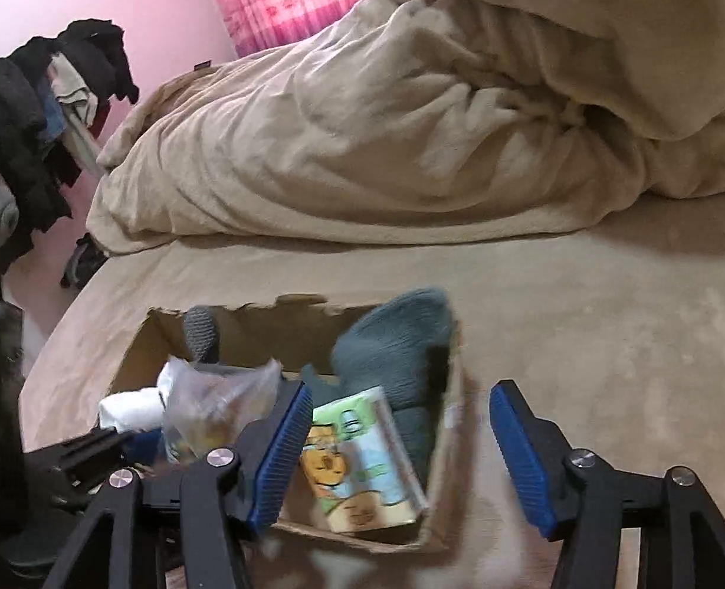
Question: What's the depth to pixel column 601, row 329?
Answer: Somewhere near 21.7 cm.

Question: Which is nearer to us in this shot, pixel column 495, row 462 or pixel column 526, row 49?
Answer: Pixel column 495, row 462 sits closer.

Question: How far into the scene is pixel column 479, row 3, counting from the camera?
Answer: The depth is 25.3 cm.

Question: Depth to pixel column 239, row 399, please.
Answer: The camera is 16.5 cm from pixel column 239, row 399.

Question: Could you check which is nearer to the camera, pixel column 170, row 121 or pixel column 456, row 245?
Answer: The nearer one is pixel column 456, row 245.

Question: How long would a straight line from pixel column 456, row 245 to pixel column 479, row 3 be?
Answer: The distance is about 24.8 cm.

